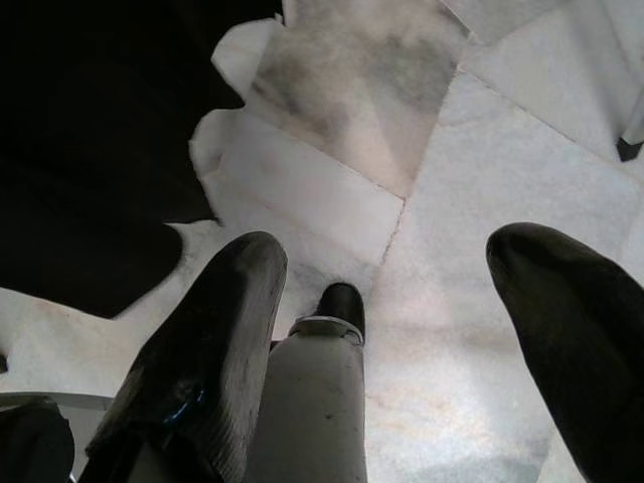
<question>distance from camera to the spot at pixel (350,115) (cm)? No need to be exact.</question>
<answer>62</answer>
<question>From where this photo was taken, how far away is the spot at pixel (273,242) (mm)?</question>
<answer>100</answer>
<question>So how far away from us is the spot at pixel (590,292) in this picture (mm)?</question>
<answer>67</answer>
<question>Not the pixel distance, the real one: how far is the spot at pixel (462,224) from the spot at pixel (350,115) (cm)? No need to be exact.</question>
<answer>23</answer>
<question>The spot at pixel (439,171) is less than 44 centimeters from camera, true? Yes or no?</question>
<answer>No</answer>
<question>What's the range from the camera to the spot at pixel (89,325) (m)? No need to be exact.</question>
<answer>0.63</answer>
